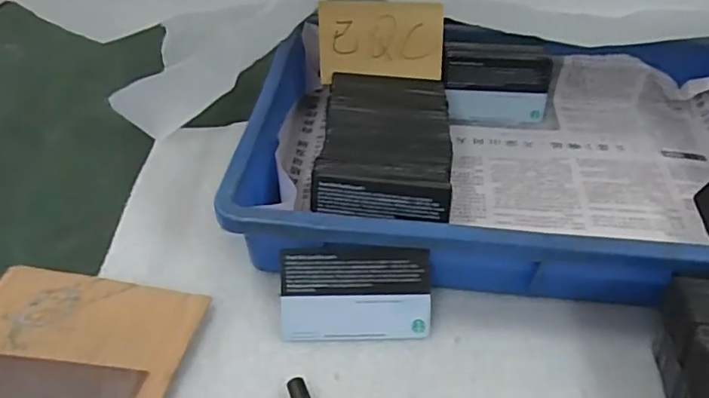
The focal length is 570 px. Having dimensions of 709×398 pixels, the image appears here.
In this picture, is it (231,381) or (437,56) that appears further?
(437,56)

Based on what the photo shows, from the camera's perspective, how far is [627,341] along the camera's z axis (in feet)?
1.07

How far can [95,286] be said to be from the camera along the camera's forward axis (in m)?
0.34

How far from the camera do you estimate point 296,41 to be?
1.513 ft

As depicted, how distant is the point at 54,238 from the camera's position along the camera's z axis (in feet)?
1.28

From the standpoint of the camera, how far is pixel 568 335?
0.33 meters

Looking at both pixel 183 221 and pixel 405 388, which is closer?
pixel 405 388

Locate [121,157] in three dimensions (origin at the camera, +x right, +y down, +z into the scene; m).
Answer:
(-0.182, -0.033, 0.442)

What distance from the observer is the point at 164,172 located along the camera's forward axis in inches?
16.99

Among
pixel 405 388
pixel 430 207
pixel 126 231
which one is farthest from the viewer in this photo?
pixel 126 231

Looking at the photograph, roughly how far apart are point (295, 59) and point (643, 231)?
28.9 centimetres

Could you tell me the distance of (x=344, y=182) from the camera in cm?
35.3

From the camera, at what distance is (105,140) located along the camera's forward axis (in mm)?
456

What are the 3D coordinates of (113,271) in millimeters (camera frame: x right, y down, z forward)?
(-154, 46, 361)

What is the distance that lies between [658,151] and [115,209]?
41.3 centimetres

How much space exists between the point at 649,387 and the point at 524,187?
155 mm

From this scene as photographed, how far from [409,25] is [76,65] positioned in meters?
0.32

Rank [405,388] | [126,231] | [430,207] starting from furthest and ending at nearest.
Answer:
[126,231] → [430,207] → [405,388]

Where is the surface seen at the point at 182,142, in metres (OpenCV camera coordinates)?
(-0.139, -0.046, 0.459)

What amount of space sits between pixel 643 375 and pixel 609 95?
26.3cm

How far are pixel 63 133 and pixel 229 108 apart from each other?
13.7cm

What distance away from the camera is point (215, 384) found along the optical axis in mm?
307
